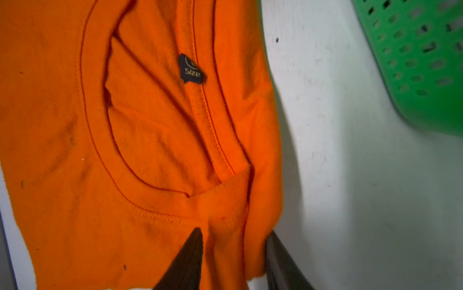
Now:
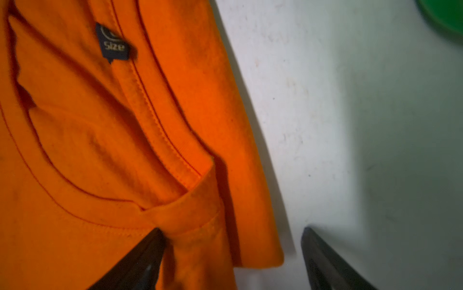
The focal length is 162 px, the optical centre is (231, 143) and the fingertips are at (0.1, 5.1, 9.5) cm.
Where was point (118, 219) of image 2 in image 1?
[165, 206]
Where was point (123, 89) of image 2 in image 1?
[191, 104]
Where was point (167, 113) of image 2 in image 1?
[223, 126]
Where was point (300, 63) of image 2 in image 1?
[330, 102]
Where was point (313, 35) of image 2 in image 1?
[340, 84]
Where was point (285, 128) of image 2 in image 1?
[314, 148]
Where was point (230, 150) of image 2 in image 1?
[263, 161]
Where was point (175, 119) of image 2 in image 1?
[228, 132]
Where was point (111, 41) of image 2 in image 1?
[191, 68]
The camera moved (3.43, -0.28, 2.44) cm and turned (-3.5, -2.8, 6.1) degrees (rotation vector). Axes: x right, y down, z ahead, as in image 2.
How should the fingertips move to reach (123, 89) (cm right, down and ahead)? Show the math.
Match in image 1: (191, 104)
Lens distortion: small
Corrected for the turn = (191, 104) rotated by (3.5, 2.8, -6.1) degrees = (194, 98)
Parallax in x = 194 − 123 = 71 px
Pixels from centre = 194 − 231 = -37 px
Depth = (focal length × move right − pixels from centre × move ahead) ÷ parallax = (162 × 3.43 − (-37) × 2.44) ÷ 71 = (555.66 − (-90.28)) ÷ 71 = 645.94 ÷ 71 = 9.1 cm
Right of the camera ≈ -6.1 cm
Down from the camera ≈ -2.8 cm
Offset = (right, down, depth) − fingertips = (-6.1, -2.8, 9.1) − (0.1, 5.1, 9.5) = (-6.2, -7.9, -0.4) cm
Would closing now pinch that exact spot? no
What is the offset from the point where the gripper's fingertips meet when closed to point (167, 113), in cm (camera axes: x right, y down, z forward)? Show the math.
Match in image 1: (223, 126)
Lens distortion: small
Corrected for the turn = (223, 126) rotated by (3.5, 2.8, -6.1) degrees = (229, 117)
Parallax in x = 229 − 167 = 62 px
Pixels from centre = 229 − 231 = -2 px
Depth = (focal length × move right − pixels from centre × move ahead) ÷ parallax = (162 × 3.43 − (-2) × 2.44) ÷ 62 = (555.66 − (-4.88)) ÷ 62 = 560.54 ÷ 62 = 9.0 cm
Right of the camera = (x − centre x) × depth ÷ focal length = (167 − 231) × 9.0 ÷ 162 = -3.6 cm
Down from the camera = (y − centre y) × depth ÷ focal length = (113 − 143) × 9.0 ÷ 162 = -1.7 cm
Offset = (right, down, depth) − fingertips = (-3.6, -1.7, 9.0) − (0.1, 5.1, 9.5) = (-3.7, -6.8, -0.5) cm
Would closing now pinch that exact spot? no
